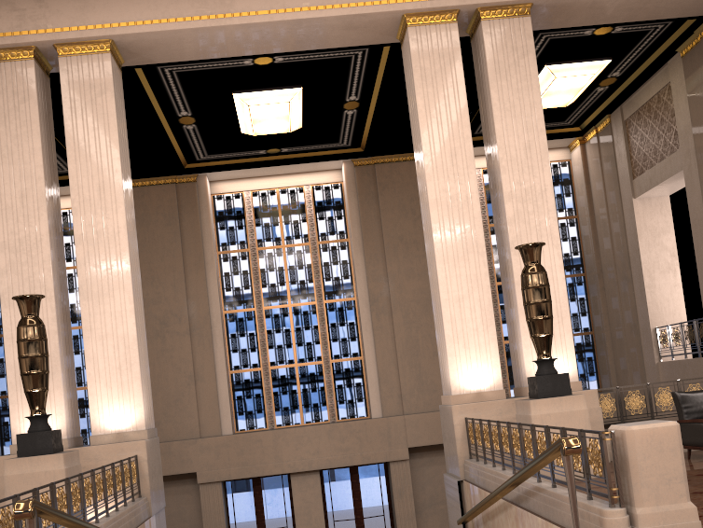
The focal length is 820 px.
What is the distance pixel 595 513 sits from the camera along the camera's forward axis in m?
5.77

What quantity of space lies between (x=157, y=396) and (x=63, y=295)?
639cm

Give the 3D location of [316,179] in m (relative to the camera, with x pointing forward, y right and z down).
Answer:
(18.78, -0.79, -1.89)

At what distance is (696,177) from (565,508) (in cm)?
918

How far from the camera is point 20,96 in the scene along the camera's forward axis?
11.2 m

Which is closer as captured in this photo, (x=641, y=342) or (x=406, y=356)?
(x=641, y=342)

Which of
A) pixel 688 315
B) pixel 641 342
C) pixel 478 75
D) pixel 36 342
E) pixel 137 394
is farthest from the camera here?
pixel 688 315

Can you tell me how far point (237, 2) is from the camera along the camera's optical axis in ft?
37.4

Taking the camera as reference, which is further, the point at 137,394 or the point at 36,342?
the point at 137,394

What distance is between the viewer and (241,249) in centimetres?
1844

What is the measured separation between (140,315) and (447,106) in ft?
16.7

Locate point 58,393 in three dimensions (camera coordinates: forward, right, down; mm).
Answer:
(10555, -3825, 1681)

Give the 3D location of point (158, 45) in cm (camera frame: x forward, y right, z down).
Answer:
(1168, -269, -302)

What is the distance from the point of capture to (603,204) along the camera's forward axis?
58.5 ft

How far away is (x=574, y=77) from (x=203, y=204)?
8048mm

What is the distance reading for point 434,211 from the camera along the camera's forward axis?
1126 centimetres

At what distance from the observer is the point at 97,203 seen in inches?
433

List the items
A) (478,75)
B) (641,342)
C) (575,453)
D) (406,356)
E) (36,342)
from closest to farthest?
(575,453)
(36,342)
(478,75)
(641,342)
(406,356)

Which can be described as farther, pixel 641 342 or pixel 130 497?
pixel 641 342

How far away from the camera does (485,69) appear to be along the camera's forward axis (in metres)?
11.8

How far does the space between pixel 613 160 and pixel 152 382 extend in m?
10.6

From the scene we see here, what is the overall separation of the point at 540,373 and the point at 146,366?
5273mm

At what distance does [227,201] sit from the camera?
18.6 m
